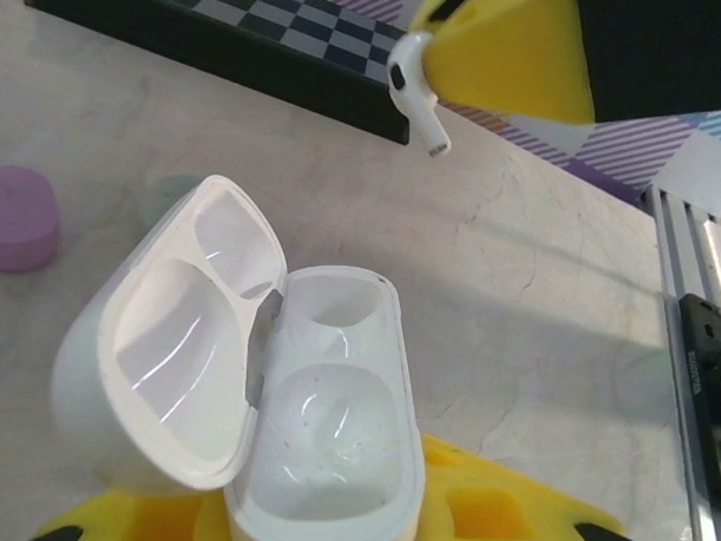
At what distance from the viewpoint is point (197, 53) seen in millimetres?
461

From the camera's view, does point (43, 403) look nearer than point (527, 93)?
No

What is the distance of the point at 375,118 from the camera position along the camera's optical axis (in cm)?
48.9

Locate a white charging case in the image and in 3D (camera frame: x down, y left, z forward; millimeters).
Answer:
(332, 444), at (20, 3, 63)

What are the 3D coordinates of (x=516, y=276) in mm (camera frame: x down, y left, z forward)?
(4, -117, 418)

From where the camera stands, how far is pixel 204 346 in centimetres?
6.2

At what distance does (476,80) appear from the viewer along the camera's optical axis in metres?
0.129

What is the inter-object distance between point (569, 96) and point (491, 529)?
0.301 feet

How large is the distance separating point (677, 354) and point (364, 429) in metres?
0.429

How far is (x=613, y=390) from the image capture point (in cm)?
36.5

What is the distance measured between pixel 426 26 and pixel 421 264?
0.253 m

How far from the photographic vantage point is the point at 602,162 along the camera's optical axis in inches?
25.83

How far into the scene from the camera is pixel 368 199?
0.418m

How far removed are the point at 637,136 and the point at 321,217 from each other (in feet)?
1.433

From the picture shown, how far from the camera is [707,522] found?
1.034 ft

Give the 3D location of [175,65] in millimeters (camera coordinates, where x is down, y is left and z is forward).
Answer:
(-178, 161, 458)

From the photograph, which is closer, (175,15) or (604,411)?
(604,411)

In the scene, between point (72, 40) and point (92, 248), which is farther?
point (72, 40)
